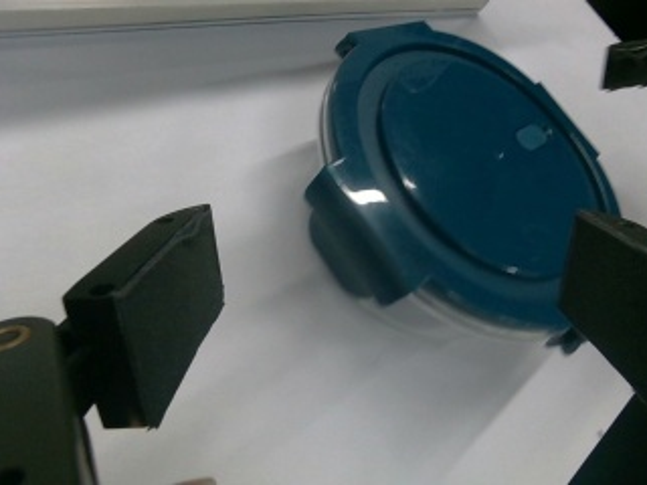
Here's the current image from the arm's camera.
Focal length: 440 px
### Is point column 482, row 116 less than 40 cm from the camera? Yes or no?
yes

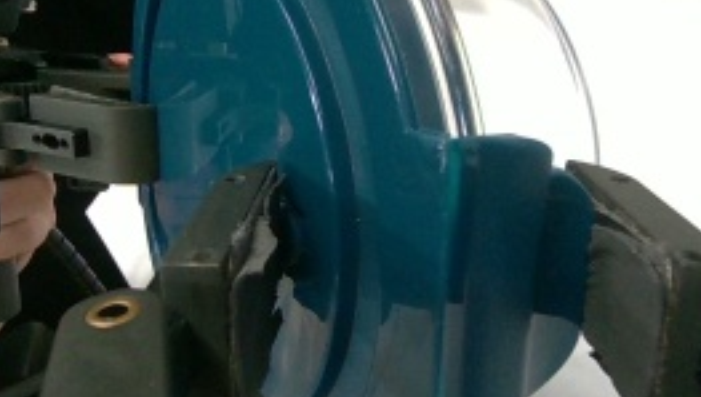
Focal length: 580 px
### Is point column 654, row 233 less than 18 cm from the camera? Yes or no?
yes

